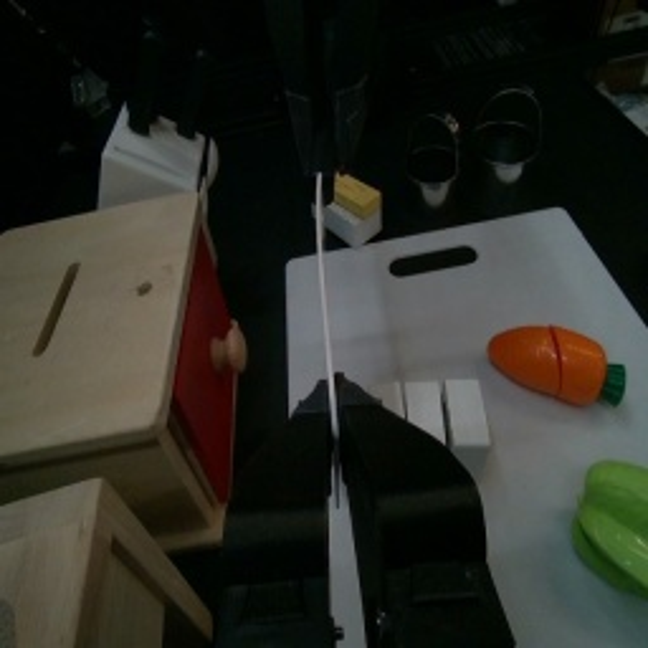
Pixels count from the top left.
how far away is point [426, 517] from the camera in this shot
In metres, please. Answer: It's roughly 0.073 metres from the lens.
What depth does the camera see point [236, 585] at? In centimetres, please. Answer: It's about 7.1 centimetres away.
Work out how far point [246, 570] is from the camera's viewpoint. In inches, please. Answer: The camera is 2.8 inches from point [246, 570].
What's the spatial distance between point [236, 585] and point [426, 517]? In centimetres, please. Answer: roughly 3.6 centimetres
